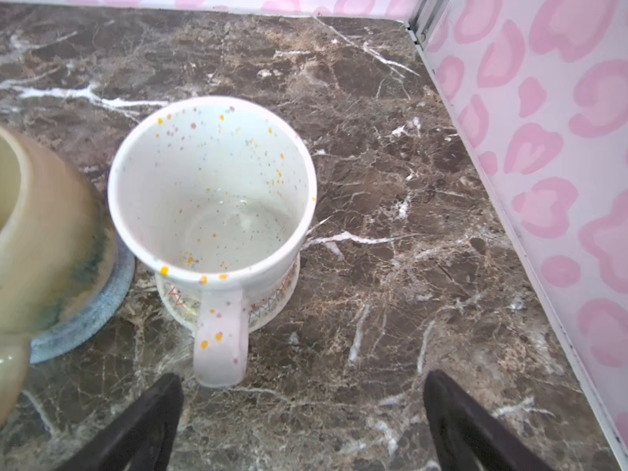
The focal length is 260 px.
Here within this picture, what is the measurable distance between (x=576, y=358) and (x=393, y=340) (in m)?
0.23

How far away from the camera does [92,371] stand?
0.16m

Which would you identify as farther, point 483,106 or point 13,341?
point 483,106

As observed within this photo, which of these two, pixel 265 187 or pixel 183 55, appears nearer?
pixel 265 187

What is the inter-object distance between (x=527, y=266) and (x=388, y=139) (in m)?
0.18

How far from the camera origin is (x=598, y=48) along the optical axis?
25.3cm

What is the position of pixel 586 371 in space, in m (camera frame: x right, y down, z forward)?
(0.277, 0.129, 0.283)

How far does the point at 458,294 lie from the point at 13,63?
44.9cm

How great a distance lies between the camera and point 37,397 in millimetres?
153

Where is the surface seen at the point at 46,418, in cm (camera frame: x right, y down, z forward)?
(-16.0, 10.2, 15.0)

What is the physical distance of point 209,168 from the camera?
0.17 meters

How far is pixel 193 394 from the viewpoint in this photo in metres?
0.17

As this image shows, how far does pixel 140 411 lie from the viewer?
0.234ft

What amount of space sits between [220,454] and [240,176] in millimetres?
165

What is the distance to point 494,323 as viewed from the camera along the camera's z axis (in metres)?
0.23

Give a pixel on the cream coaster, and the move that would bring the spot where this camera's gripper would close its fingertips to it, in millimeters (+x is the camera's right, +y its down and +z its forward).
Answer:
(274, 305), offset (-23, -3, 97)

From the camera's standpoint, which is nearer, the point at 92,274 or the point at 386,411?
the point at 92,274

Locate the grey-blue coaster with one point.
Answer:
(91, 322)

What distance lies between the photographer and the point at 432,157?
290 mm
